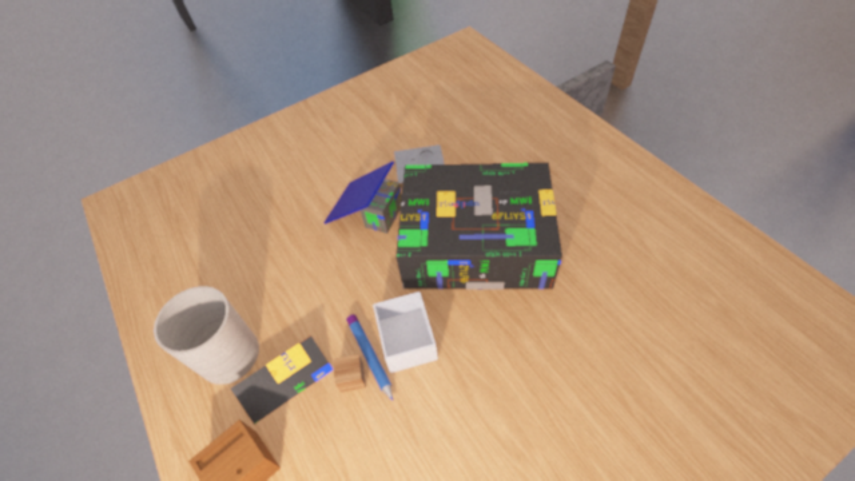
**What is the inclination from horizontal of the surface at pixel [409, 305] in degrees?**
89 degrees

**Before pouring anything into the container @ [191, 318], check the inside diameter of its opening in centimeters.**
9 cm

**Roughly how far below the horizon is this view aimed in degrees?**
54 degrees

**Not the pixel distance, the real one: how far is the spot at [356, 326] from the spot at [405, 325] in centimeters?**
7 cm

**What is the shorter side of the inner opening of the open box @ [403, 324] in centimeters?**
7 cm

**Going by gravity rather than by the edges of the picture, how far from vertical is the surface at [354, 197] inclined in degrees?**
50 degrees

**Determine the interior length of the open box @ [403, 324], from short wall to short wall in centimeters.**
8 cm

